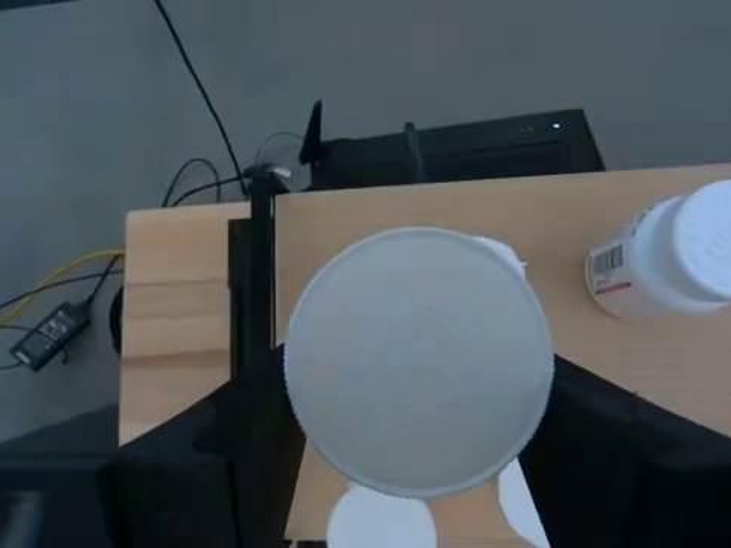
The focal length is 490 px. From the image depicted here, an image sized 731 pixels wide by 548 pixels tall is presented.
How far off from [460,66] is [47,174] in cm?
123.6

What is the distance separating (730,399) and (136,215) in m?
0.475

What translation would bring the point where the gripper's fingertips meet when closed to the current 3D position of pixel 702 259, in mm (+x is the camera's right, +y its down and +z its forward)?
(110, -25, 65)

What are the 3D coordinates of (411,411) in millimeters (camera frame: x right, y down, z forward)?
(8, 23, 83)

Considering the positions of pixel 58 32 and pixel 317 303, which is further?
pixel 58 32

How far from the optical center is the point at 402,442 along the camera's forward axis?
0.270ft

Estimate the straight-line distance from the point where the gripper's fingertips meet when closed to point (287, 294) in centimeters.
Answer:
18.5

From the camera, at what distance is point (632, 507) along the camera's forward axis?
2.44 inches

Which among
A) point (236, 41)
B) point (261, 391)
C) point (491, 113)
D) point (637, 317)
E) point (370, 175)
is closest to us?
point (261, 391)

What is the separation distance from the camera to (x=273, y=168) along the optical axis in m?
1.350

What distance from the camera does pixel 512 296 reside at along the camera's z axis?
8.5cm

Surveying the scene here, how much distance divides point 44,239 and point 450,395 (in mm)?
1646

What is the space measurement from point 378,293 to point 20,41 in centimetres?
196.6

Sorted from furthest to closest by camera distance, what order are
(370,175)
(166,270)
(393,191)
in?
(370,175) → (166,270) → (393,191)

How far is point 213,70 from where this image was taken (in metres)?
1.435

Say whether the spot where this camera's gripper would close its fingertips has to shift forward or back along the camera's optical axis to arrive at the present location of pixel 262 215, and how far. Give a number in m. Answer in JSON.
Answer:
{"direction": "forward", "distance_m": 0.153}

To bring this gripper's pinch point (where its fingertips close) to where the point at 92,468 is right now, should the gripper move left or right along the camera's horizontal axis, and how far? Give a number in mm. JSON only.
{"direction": "left", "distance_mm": 29}

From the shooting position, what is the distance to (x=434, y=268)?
87mm

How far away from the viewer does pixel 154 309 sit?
45.3 centimetres

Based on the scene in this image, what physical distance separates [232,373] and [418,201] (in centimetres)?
24.6

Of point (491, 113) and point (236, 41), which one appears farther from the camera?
point (236, 41)

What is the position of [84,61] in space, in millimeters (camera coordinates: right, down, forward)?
(-861, -651, 1502)

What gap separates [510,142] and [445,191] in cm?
56.6

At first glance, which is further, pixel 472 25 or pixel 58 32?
pixel 58 32

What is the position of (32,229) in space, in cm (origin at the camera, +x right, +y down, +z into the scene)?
(-97.7, -13.2, 143.5)

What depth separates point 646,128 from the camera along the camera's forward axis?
1219 millimetres

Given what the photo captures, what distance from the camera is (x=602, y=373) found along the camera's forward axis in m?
0.257
